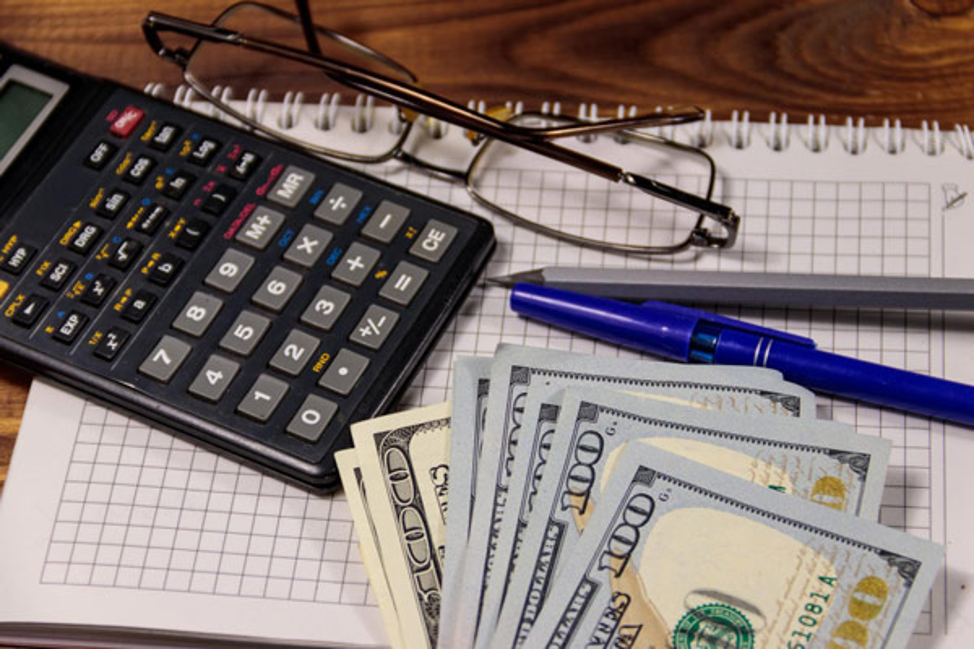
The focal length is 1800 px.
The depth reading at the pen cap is 381 mm.
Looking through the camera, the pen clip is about 381 mm away.
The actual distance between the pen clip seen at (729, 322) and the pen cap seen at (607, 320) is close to 26 mm.
